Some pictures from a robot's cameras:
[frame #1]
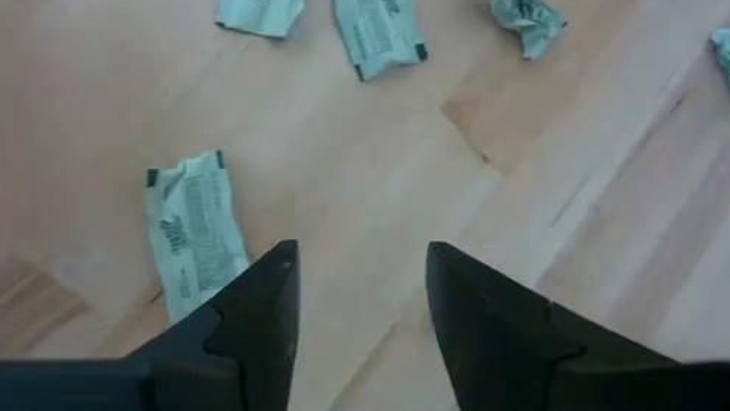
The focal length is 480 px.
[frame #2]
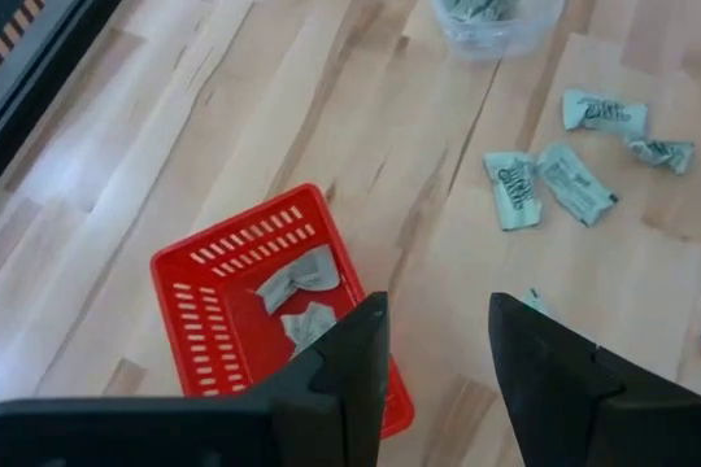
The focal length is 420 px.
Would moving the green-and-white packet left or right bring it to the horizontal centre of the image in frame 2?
left
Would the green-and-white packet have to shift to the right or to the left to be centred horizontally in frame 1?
right
